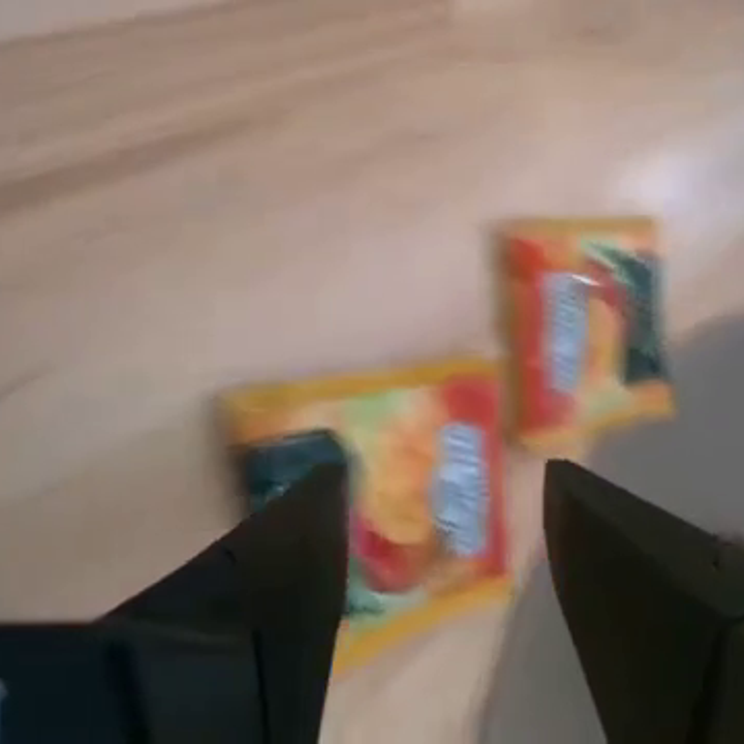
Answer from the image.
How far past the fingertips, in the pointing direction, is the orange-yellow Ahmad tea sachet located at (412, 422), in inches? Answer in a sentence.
Along where the gripper points, the separation between its tips and the orange-yellow Ahmad tea sachet located at (412, 422) is 1.9 in.
